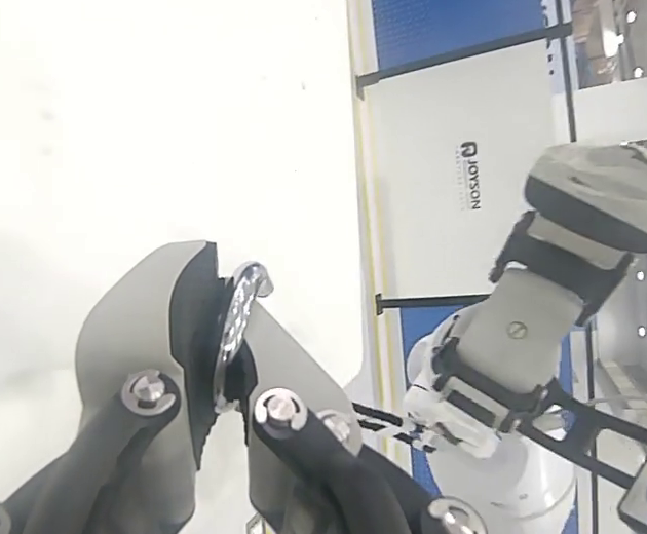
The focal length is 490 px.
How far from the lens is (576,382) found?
3061 millimetres

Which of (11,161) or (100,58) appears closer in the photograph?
(11,161)

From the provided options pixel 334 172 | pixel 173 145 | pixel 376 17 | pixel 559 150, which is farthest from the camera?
pixel 376 17

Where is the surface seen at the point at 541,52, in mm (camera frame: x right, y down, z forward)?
(1172, -1160, 2914)

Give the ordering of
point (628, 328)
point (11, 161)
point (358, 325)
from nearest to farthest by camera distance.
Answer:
point (11, 161), point (358, 325), point (628, 328)

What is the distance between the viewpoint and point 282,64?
1.615 ft

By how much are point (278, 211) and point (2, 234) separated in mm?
298

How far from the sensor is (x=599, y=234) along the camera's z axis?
8.95 inches

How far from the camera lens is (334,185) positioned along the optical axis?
639 millimetres

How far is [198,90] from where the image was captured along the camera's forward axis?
1.126 feet

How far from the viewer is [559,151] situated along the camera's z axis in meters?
0.228

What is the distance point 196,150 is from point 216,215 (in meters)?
0.049

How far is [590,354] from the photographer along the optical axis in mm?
3026

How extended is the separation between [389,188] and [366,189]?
0.478ft

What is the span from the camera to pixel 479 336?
0.258 meters

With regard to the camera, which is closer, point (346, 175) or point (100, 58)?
point (100, 58)

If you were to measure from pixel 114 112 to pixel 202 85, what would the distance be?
10.5cm

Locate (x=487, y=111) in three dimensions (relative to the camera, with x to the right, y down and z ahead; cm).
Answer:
(91.6, -88.1, 301.5)

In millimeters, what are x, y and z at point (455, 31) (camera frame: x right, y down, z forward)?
(756, -1369, 3058)

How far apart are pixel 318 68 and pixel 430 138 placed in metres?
2.653

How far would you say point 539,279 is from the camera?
0.843 ft

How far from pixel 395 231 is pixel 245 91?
2.873m

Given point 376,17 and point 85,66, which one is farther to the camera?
point 376,17
